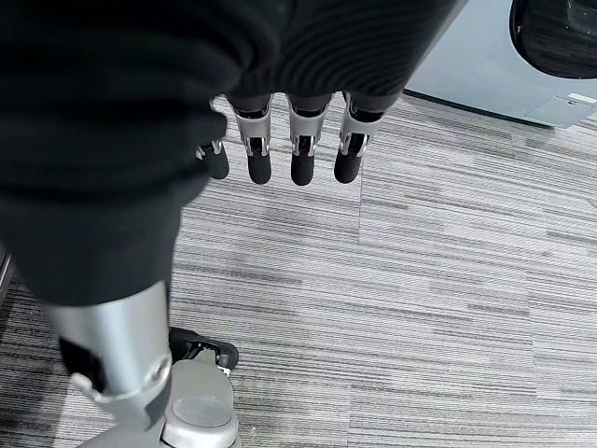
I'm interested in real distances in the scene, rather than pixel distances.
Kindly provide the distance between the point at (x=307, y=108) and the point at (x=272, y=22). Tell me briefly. About 0.09 m, straight-line.
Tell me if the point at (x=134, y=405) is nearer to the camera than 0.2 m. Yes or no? Yes.
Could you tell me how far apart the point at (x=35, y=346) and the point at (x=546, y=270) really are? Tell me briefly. About 1.16 m, straight-line.
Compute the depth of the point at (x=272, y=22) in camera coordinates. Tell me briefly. That's 0.06 m.
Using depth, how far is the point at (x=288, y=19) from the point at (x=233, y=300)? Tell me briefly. I get 0.59 m.
